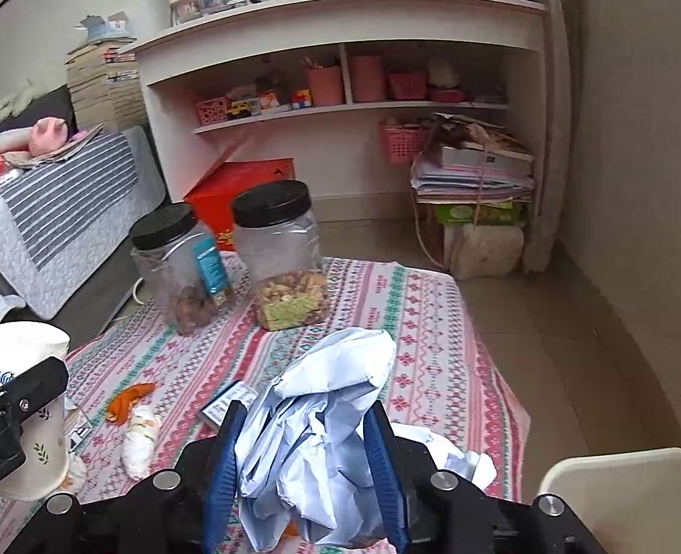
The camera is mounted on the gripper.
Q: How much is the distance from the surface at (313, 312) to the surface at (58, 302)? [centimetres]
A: approximately 68.5 centimetres
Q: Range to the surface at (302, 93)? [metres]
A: approximately 1.026 metres
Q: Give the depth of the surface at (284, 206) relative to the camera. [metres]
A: approximately 0.386 metres
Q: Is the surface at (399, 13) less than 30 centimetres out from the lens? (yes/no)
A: no
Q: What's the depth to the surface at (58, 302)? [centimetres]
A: approximately 69.2 centimetres
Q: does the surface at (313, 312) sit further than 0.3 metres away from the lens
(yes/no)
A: yes
